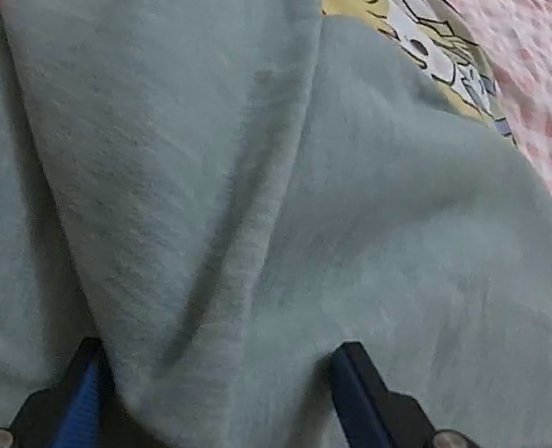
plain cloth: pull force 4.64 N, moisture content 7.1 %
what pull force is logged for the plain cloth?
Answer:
The logged pull force for the plain cloth is 4.64 N.
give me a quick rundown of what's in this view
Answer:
A large plain grey-green cloth fills most of the frame, with a raised fold running down it. At the top right there's a bit of yellow fabric with a cartoon-style print and some pink and white fabric. Two dark gripper fingers come in from the bottom edge.
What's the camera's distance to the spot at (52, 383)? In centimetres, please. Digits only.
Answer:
10.5
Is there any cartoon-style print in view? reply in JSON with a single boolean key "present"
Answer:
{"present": true}
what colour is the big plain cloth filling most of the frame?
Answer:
It's a muted grey-green.
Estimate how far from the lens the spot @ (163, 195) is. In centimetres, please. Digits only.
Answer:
10.7
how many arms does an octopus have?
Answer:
An octopus has eight arms.
